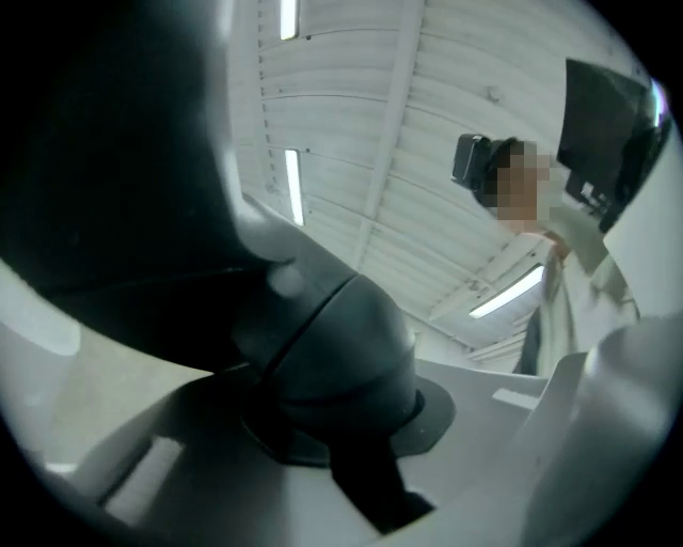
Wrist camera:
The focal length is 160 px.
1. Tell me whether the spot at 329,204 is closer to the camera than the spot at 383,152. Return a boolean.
false
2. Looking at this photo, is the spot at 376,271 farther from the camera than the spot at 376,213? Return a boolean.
true
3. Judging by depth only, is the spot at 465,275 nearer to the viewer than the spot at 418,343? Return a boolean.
true
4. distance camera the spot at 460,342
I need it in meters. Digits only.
2.58
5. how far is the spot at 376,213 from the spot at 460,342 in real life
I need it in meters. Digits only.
2.92
